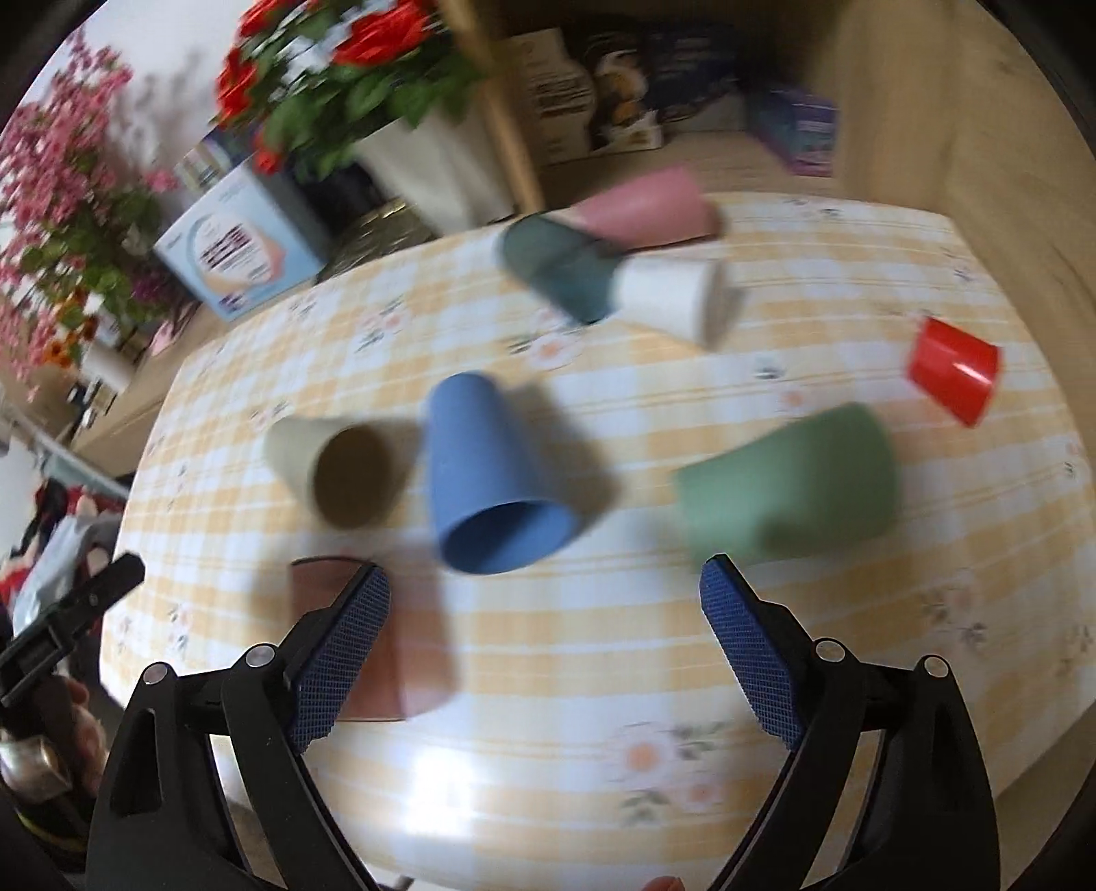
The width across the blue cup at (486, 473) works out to 0.061 meters.
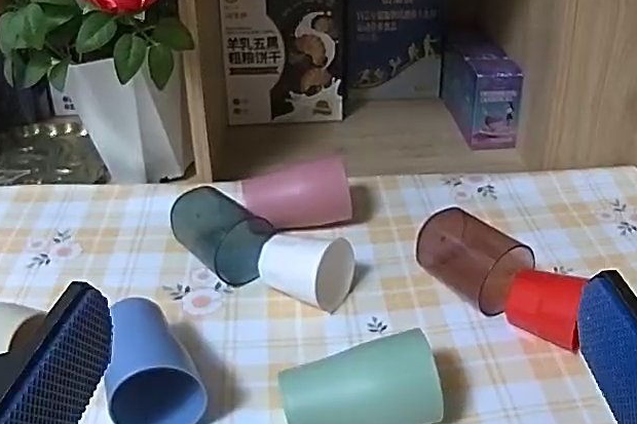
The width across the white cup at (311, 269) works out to 0.060 meters.
